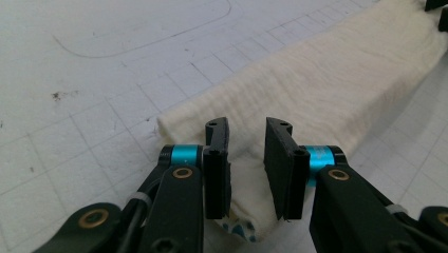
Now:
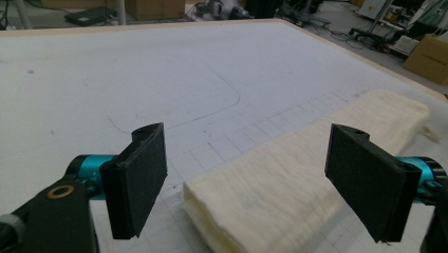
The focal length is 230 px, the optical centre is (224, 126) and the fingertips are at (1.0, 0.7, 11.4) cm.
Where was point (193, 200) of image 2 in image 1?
[170, 137]
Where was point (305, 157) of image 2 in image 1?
[319, 76]
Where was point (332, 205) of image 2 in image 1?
[353, 135]
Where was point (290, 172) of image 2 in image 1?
[297, 101]
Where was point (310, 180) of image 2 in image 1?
[322, 110]
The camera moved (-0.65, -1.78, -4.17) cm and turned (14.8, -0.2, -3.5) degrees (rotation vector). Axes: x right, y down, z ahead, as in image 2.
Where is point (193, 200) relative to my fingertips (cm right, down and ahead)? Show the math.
Same point in image 1: (170, 137)
Lens distortion: small
Without the rotation = (170, 137) rotated by (-14.8, 0.2, 3.5) degrees = (166, 195)
Disparity in x = 166 − 193 = -27 px
Pixels from centre = 166 − 224 = -58 px
Depth = (focal length × move right − pixels from centre × move ahead) / disparity = (230 × (-0.65) − (-58) × (-4.17)) / (-27) = (-149.5 − 241.86) / (-27) = -391.36 / (-27) = 14.5 cm
Right of the camera = (x − centre x) × depth / focal length = (193 − 224) × 14.5 / 230 = -2.0 cm
Down from the camera = (y − centre y) × depth / focal length = (200 − 126) × 14.5 / 230 = 4.7 cm
Offset = (right, down, depth) − fingertips = (-2.0, 4.7, 14.5) − (1.0, 0.7, 11.4) = (-3.0, 4.0, 3.1) cm
Would closing now pinch that exact spot? no
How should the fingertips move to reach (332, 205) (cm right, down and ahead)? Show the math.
Same point in image 1: (353, 135)
Lens distortion: small
Without the rotation = (353, 135) rotated by (-14.8, 0.2, 3.5) degrees = (358, 205)
Disparity in x = 358 − 332 = 26 px
Pixels from centre = 358 − 224 = 134 px
Depth = (focal length × move right − pixels from centre × move ahead) / disparity = (230 × (-0.65) − 134 × (-4.17)) / 26 = (-149.5 − (-558.78)) / 26 = 409.28 / 26 = 15.7 cm
Right of the camera = (x − centre x) × depth / focal length = (332 − 224) × 15.7 / 230 = 7.4 cm
Down from the camera = (y − centre y) × depth / focal length = (205 − 126) × 15.7 / 230 = 5.4 cm
Offset = (right, down, depth) − fingertips = (7.4, 5.4, 15.7) − (1.0, 0.7, 11.4) = (6.4, 4.7, 4.3) cm
Would closing now pinch that exact spot? no
